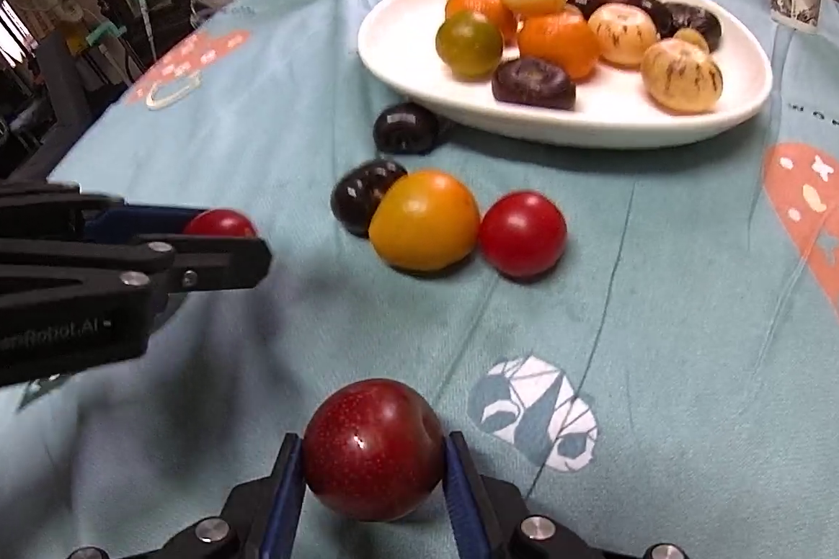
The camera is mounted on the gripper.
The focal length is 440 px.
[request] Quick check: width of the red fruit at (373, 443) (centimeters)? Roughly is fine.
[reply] My estimate is 4 centimeters.
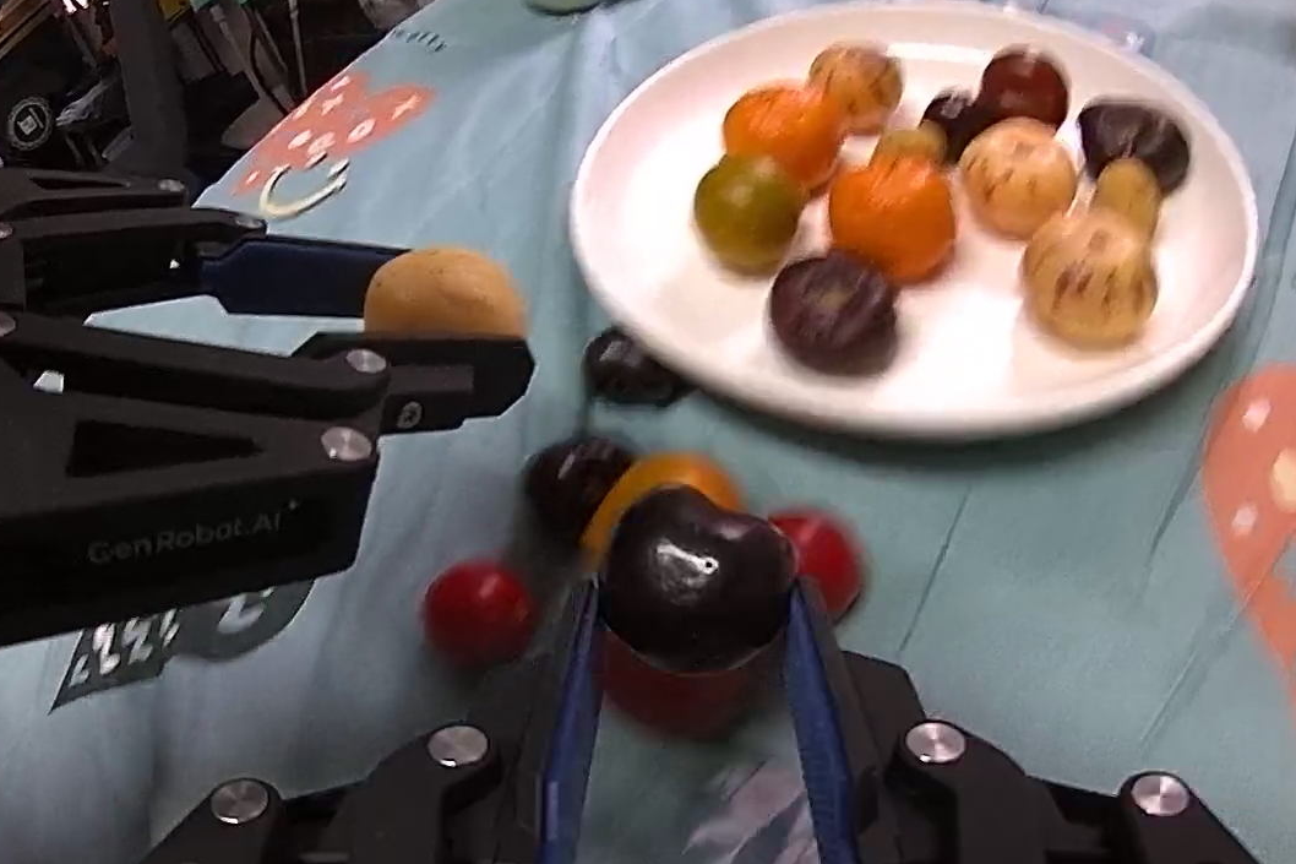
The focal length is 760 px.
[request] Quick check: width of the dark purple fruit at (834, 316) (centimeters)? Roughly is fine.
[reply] My estimate is 4 centimeters.
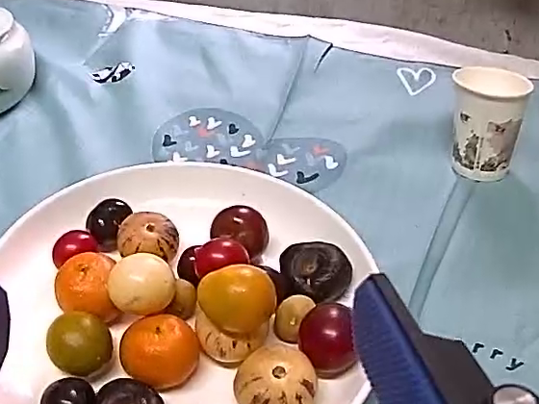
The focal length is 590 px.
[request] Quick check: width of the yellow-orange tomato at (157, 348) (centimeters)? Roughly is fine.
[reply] My estimate is 4 centimeters.
